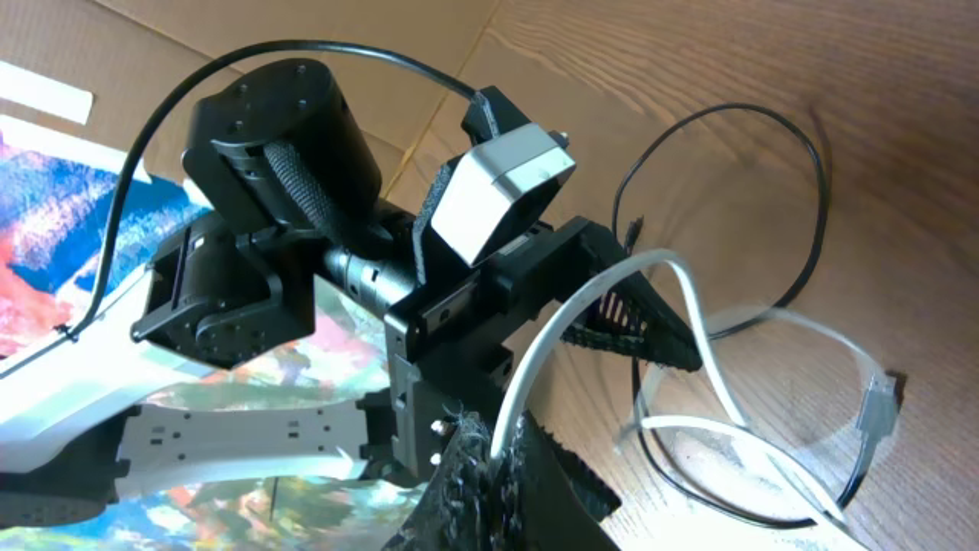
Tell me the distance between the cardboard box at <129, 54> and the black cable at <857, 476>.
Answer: About 941 millimetres.
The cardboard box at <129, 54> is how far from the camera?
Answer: About 691 millimetres.
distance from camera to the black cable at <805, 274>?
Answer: About 379 millimetres.
